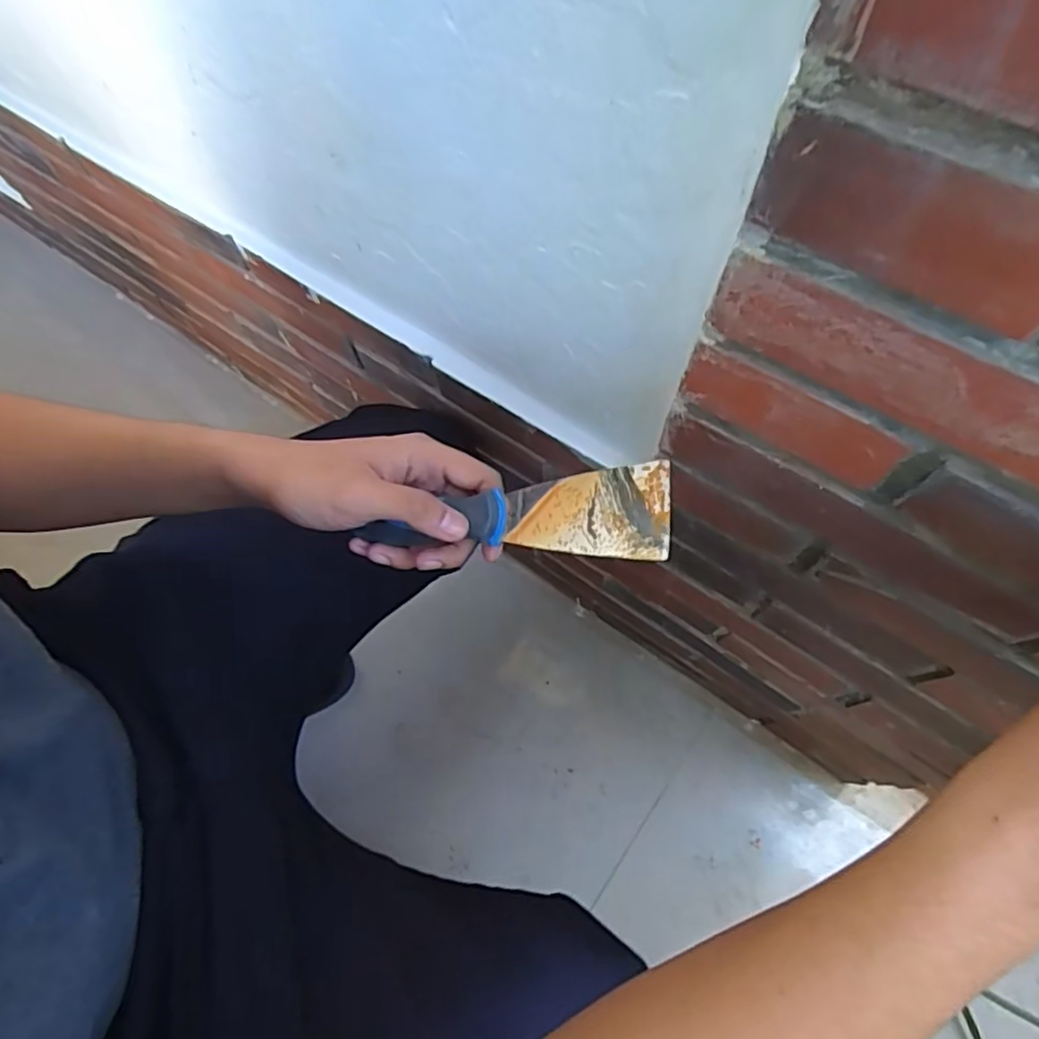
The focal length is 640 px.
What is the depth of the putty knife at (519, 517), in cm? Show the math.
Edge pixels: (355, 531), (670, 529)
Actual size across the view ≈ 17.3 cm
Size in pixels = sqrt((670 - 355)^2 + (531 - 529)^2) = 315 px
Distance = focal length * actual size / size in pixels = 640 * 17.3 / 315 = 35.1 cm
